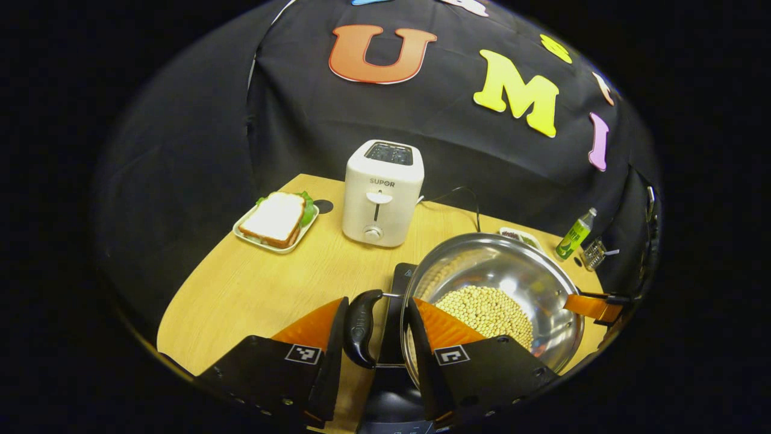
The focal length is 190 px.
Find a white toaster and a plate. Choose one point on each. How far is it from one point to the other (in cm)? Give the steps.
White toaster: at (383, 170), depth ≈ 25.3 cm
Plate: at (247, 239), depth ≈ 25.8 cm
Offset in the image plane ≈ 24.9 cm
Depth offset = 25.8 − 25.3 = 0.5 cm
Straight-line distance = √(offset in the image plane² + depth offset²) = √(24.9² + 0.5²) = 24.9 cm
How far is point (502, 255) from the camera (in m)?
0.216
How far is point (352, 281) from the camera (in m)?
0.259
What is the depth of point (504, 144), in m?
0.470
